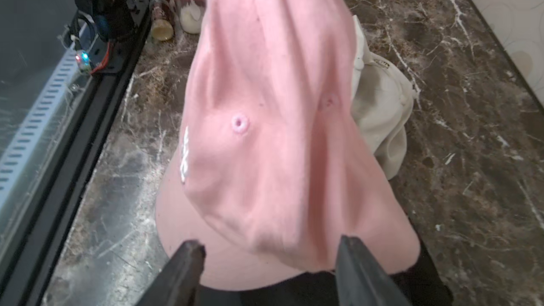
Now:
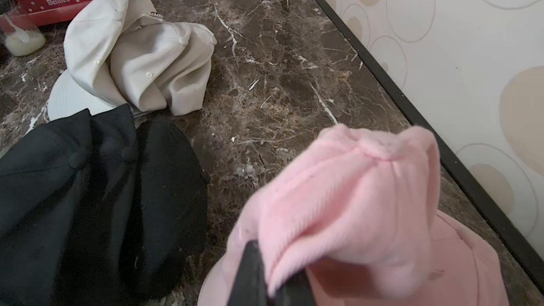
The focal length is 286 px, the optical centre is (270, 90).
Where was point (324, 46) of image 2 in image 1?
[527, 132]
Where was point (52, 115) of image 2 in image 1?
hidden
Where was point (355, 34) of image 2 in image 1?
out of view
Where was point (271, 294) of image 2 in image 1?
moved
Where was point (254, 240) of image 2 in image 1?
moved
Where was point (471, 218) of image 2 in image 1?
out of view
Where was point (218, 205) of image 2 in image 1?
out of view
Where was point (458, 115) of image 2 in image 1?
out of view
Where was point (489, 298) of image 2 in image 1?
out of view
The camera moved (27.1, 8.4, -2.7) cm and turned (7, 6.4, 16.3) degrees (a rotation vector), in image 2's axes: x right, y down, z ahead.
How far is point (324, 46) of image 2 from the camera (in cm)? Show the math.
Same point in image 1: (527, 132)
Lens distortion: small
Without the rotation = (527, 132) rotated by (-7, -6.4, -16.3) degrees = (483, 98)
Parallax in x = 483 - 324 = 159 px
Pixels from centre = 483 - 270 = 213 px
Depth = (focal length * move right - pixels from centre * move ahead) / parallax = (286 * 27.1 - 213 * (-2.7)) / 159 = (7750.6 - (-575.1)) / 159 = 8325.7 / 159 = 52.4 cm
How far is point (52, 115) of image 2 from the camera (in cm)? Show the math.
Same point in image 1: hidden, so can't triangulate
Depth by eye: about 44.2 cm
